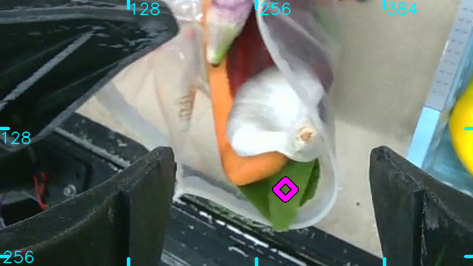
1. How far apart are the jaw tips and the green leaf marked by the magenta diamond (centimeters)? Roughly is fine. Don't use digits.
Ten centimetres.
